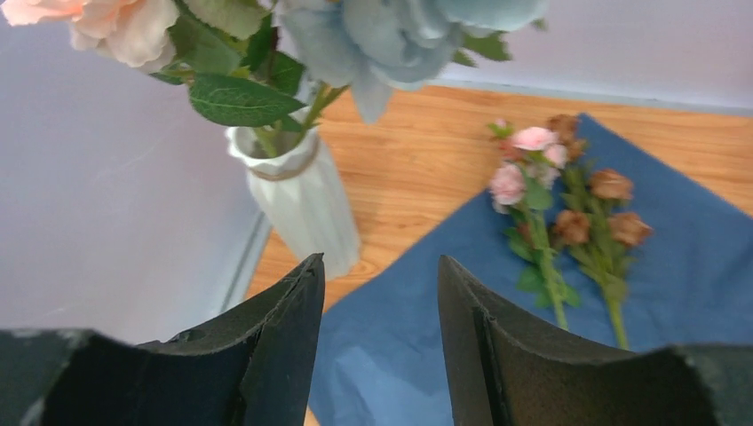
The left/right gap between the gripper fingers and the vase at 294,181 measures 0.07 m to the left.
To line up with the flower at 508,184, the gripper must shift right.
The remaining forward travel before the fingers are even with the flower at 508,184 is 0.25 m.
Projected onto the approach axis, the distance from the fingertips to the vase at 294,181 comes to 0.14 m.
